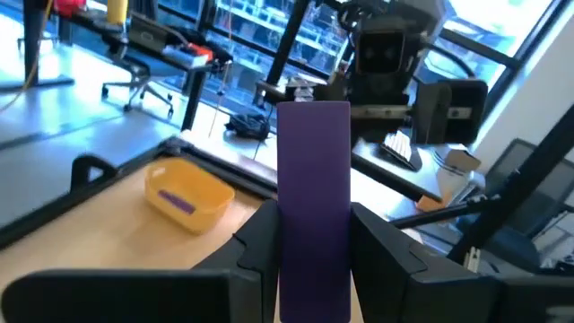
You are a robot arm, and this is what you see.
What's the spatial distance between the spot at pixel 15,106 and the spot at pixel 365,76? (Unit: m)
Around 2.87 metres, point to point.
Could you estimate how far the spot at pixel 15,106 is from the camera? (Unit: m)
I'd estimate 2.18 metres.
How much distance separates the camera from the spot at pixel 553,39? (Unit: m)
Looks like 2.44 metres.
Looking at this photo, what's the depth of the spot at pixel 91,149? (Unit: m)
2.08 metres from the camera.
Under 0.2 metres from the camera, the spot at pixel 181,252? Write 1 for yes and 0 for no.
0
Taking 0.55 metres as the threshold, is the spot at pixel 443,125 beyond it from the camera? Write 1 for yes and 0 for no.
0
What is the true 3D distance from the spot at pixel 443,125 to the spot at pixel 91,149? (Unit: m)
Straight line: 2.39 metres.
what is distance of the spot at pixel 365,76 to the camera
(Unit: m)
Approximately 0.31 metres.
